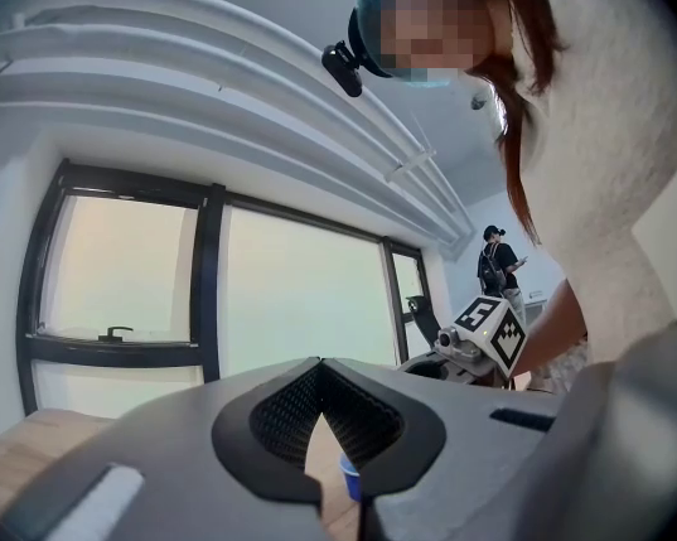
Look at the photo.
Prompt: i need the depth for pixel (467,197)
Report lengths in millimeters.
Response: 2798mm

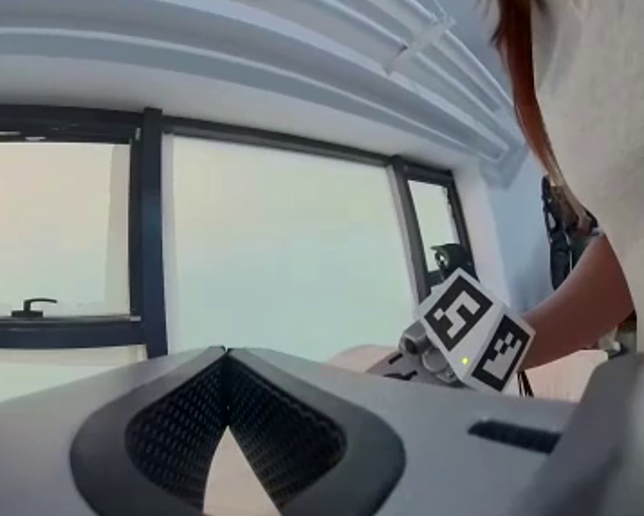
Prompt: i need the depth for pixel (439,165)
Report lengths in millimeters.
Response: 2318mm

